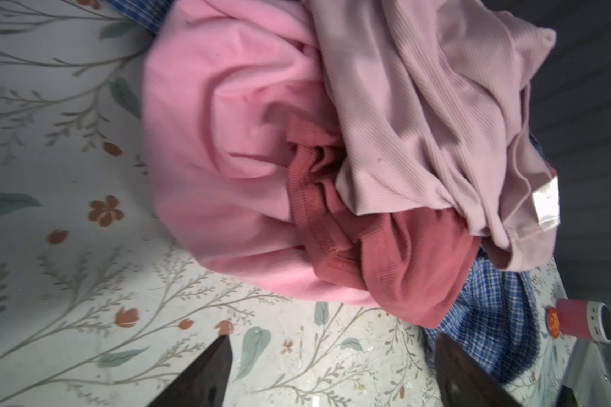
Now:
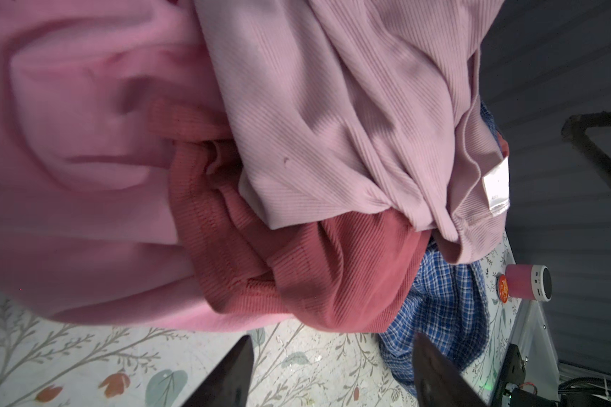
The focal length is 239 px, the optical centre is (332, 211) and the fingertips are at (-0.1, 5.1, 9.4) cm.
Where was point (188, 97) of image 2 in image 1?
[302, 116]
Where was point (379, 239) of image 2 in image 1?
[440, 232]
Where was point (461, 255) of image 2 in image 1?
[511, 262]
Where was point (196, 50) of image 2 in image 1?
[311, 84]
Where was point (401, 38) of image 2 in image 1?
[465, 76]
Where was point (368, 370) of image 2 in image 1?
[413, 372]
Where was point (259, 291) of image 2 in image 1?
[340, 266]
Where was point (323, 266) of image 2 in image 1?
[395, 248]
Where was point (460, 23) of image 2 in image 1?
[514, 64]
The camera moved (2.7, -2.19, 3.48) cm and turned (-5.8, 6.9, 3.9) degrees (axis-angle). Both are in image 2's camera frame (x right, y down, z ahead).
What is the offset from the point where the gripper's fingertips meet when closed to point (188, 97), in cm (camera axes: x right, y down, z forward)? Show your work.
Match in image 1: (302, 116)
Lens distortion: small
With the camera's turn undone = (302, 116) rotated by (5.8, -6.9, -3.9) degrees = (262, 87)
Parallax in x = 262 - 188 = 74 px
Pixels from centre = 262 - 332 = -70 px
Depth = (focal length * move right - pixels from centre * move ahead) / parallax = (239 * 2.7 - (-70) * 3.48) / 74 = (645.3 - (-243.6)) / 74 = 888.9 / 74 = 12.0 cm
Right of the camera ~ -7.2 cm
Down from the camera ~ -5.4 cm
Offset = (right, down, depth) - fingertips = (-7.2, -5.4, 12.0) - (-0.1, 5.1, 9.4) = (-7.1, -10.5, 2.6) cm
Between the fingers? no
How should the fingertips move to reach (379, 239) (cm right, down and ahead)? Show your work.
Match in image 1: (440, 232)
Lens distortion: small
With the camera's turn undone = (440, 232) rotated by (5.8, -6.9, -3.9) degrees = (407, 201)
Parallax in y = 201 - 239 = -38 px
Pixels from centre = 201 - 211 = -10 px
Depth = (focal length * move down - pixels from centre * move ahead) / parallax = (239 * (-2.19) - (-10) * 3.48) / (-38) = (-523.41 - (-34.8)) / (-38) = -488.61 / (-38) = 12.9 cm
Right of the camera = (x - centre x) * depth / focal length = (379 - 332) * 12.9 / 239 = 2.5 cm
Down from the camera = (y - centre y) * depth / focal length = (239 - 211) * 12.9 / 239 = 1.5 cm
Offset = (right, down, depth) - fingertips = (2.5, 1.5, 12.9) - (-0.1, 5.1, 9.4) = (2.6, -3.6, 3.5) cm
Between the fingers? no
